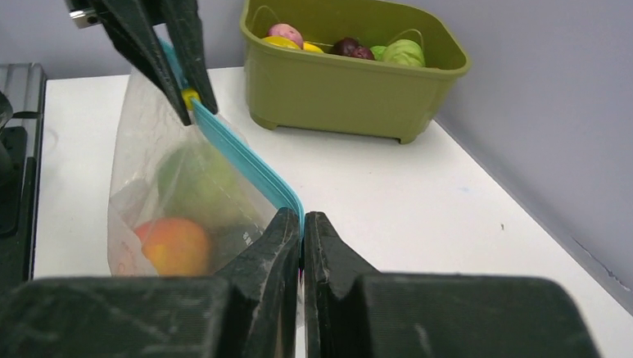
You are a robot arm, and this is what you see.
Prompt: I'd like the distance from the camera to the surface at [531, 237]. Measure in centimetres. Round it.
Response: ~56 centimetres

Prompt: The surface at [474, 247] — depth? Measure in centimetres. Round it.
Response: ~53 centimetres

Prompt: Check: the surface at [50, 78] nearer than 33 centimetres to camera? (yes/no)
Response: no

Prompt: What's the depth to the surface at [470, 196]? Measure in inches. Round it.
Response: ~24 inches

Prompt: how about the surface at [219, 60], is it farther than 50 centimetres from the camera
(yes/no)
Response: yes

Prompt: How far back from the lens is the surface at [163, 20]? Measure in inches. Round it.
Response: ~7 inches

